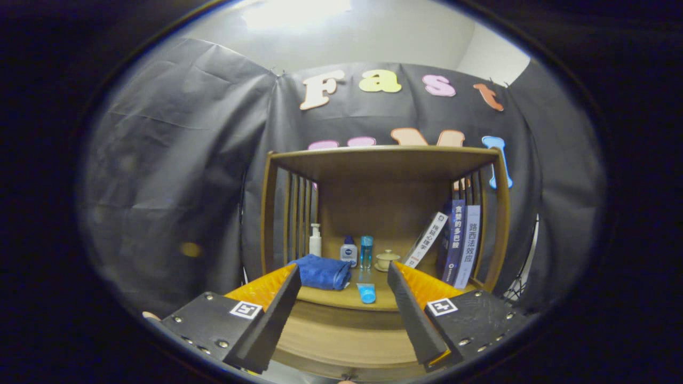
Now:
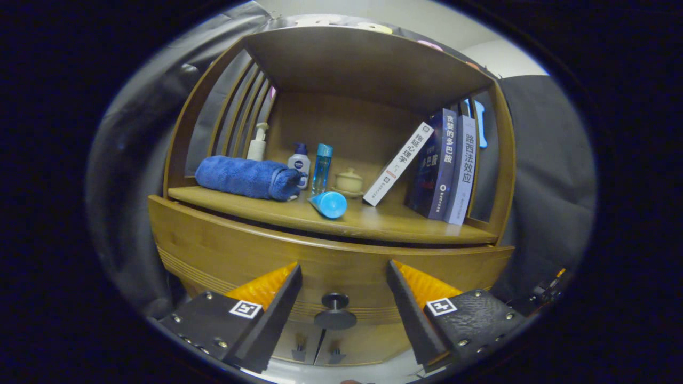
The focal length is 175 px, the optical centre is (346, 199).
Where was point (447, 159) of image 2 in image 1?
[455, 245]
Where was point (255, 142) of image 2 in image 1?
[313, 239]
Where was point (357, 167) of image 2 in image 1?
[394, 245]
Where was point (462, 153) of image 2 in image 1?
[466, 240]
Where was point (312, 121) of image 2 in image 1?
[354, 209]
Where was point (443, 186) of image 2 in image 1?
[451, 265]
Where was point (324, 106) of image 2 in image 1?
[360, 193]
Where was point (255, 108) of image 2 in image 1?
[306, 210]
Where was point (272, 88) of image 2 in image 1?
[313, 185]
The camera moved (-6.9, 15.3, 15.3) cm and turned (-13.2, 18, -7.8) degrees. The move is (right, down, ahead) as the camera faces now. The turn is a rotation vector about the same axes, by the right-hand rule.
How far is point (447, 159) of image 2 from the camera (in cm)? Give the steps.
In image 1: (455, 245)
Lens distortion: too large to triangulate
Depth ~ 29.1 cm
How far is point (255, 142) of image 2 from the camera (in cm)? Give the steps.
In image 1: (313, 239)
Lens distortion: too large to triangulate
Depth ~ 38.3 cm
